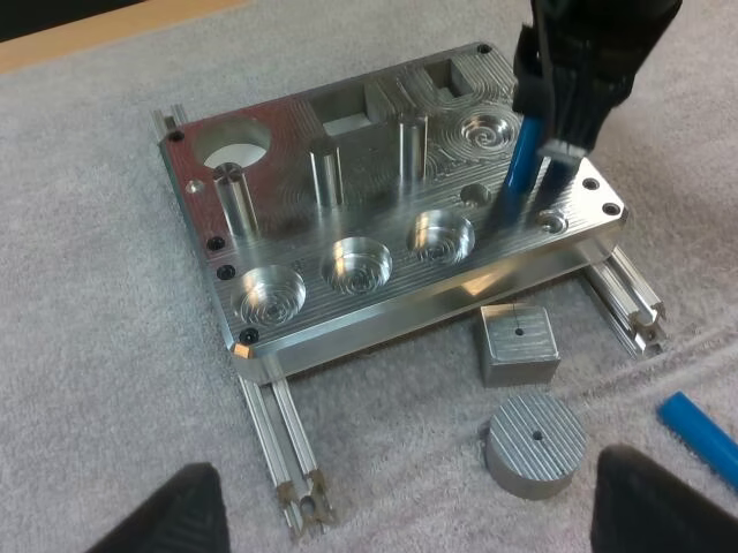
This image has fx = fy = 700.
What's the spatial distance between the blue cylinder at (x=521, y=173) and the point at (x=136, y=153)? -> 0.290 m
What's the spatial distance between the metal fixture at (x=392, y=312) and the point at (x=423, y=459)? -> 0.083 m
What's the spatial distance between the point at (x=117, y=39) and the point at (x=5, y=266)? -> 0.241 m
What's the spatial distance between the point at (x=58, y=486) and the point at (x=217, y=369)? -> 0.104 m
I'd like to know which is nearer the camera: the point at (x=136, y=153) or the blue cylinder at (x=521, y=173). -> The blue cylinder at (x=521, y=173)
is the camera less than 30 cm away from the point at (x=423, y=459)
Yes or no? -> No
